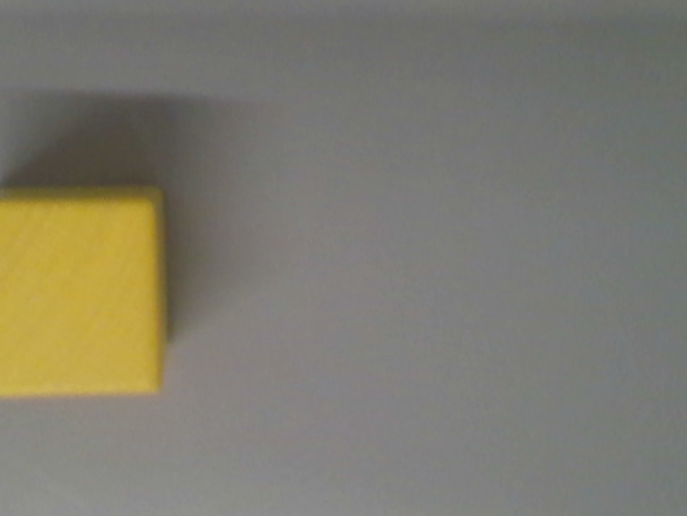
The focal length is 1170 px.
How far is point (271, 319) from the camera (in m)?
0.307
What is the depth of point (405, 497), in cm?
31.3
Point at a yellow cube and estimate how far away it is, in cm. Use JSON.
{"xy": [62, 298], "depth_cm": 26.2}
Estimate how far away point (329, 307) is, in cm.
30.7
